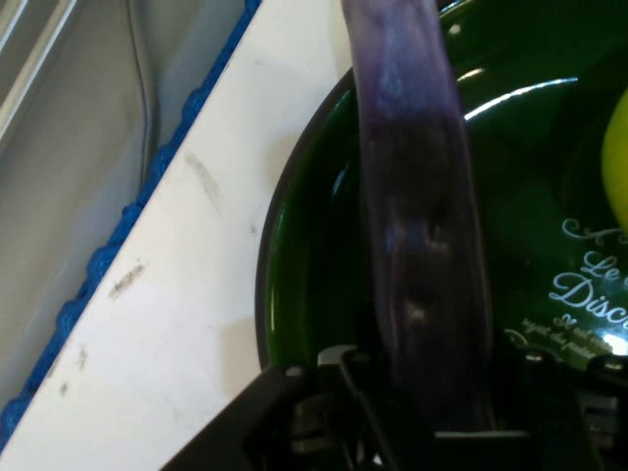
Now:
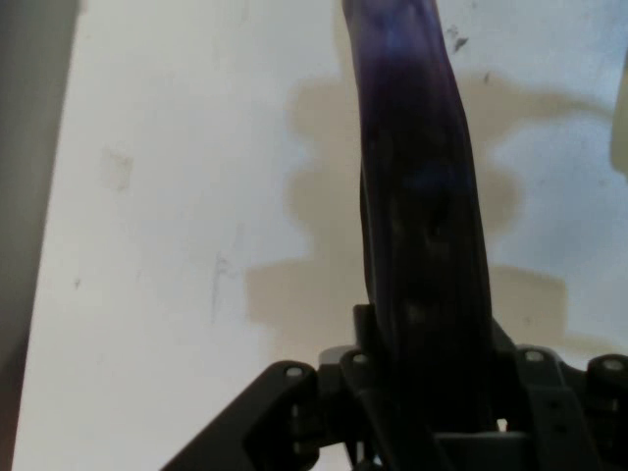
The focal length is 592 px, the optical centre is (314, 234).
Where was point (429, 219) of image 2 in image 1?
moved
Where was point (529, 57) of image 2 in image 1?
out of view
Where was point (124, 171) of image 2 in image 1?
out of view
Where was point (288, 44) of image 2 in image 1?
out of view
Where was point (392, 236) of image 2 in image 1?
moved
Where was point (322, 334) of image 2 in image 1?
out of view
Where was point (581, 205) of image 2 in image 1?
out of view
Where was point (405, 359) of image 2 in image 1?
moved
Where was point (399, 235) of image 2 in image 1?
moved
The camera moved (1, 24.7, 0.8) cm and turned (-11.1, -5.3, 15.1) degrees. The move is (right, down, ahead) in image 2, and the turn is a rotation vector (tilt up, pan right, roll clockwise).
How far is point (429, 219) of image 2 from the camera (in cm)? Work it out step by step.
Match in image 1: it moved, so can't triangulate
Depth by eye ~ 15.2 cm
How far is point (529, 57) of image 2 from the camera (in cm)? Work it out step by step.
Match in image 1: out of view, so can't triangulate
Depth by eye ~ 24.4 cm
